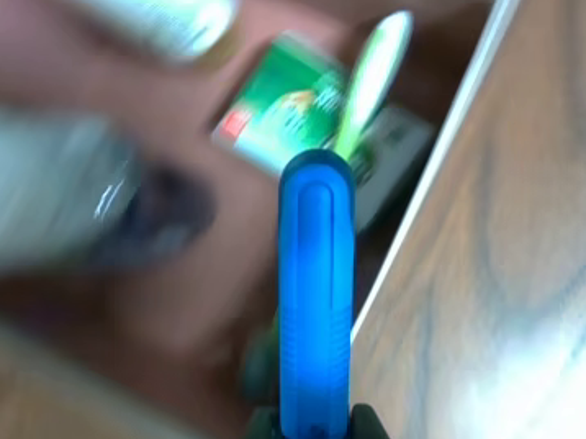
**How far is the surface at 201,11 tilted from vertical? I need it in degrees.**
6

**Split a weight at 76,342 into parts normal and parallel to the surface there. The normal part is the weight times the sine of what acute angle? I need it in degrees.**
1

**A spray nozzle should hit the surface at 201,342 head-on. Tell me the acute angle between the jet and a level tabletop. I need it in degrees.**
89

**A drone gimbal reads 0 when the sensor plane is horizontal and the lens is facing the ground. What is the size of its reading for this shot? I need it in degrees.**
11

